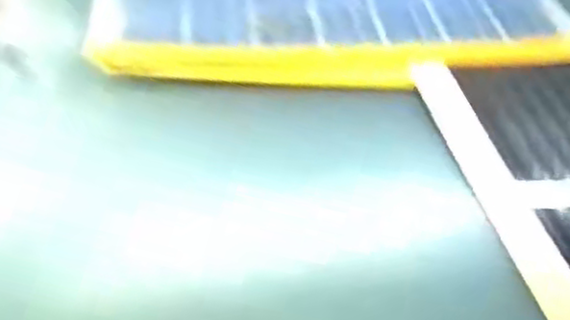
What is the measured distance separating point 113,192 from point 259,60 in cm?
19.7

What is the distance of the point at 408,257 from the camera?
60.8 cm

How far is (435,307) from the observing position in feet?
1.812

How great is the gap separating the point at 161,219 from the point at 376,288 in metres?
0.231

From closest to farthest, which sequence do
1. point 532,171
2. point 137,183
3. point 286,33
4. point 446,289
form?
point 446,289
point 532,171
point 137,183
point 286,33

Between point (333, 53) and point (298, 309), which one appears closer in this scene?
point (298, 309)

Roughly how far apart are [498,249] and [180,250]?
11.05 inches

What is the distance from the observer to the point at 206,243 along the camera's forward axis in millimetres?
677

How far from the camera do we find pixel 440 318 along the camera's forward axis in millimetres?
544

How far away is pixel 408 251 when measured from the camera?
61.9cm

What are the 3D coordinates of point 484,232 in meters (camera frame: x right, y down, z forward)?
(0.170, 0.062, 0.606)

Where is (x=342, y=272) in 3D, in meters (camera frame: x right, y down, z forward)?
(0.049, 0.095, 0.615)

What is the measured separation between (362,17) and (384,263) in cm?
36.1

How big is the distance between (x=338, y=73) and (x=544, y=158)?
0.232m

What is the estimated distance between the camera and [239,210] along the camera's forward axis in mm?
713

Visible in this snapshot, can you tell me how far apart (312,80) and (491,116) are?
0.191 metres

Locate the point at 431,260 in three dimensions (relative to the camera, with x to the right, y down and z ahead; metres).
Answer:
(0.121, 0.084, 0.594)

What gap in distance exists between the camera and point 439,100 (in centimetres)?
74.6

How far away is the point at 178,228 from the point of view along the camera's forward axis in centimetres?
69.7

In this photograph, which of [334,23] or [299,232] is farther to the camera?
[334,23]

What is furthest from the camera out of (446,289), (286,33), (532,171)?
(286,33)

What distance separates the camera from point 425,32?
836mm

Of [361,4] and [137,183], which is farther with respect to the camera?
[361,4]
